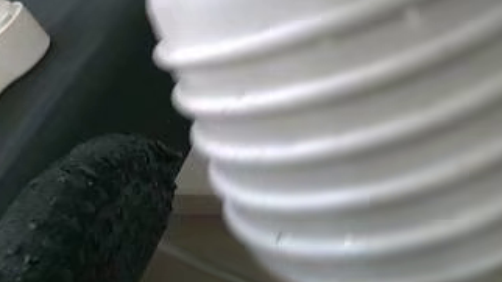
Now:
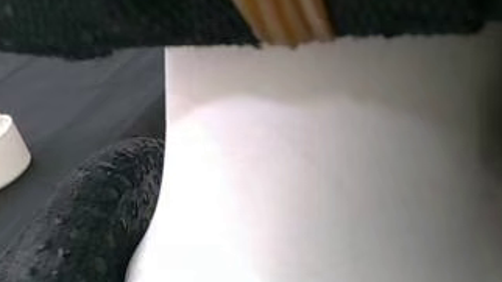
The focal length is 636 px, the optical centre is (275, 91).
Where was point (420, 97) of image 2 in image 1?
out of view
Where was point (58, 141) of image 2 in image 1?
[73, 20]
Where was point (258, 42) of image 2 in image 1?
out of view
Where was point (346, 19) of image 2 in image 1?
out of view
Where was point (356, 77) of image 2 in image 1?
out of view
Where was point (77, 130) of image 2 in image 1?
[88, 7]
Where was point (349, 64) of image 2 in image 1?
out of view
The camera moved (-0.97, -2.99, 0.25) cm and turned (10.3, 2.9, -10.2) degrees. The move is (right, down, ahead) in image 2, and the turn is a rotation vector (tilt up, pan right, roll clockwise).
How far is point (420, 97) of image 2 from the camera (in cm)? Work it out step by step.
Match in image 1: out of view, so can't triangulate
Depth ≈ 5.6 cm
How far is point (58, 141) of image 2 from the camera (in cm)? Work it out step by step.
Match in image 1: (73, 20)
Lens distortion: small
Without the rotation = (73, 20) rotated by (-10.3, -2.9, 10.2) degrees = (45, 96)
Parallax in y = 96 − 141 = -45 px
Pixels from centre = 96 − 91 = 5 px
Depth = (focal length × move down − pixels from centre × move ahead) ÷ parallax = (636 × (-2.99) − 5 × 0.25) ÷ (-45) = (-1901.64 − 1.25) ÷ (-45) = -1902.89 ÷ (-45) = 42.3 cm
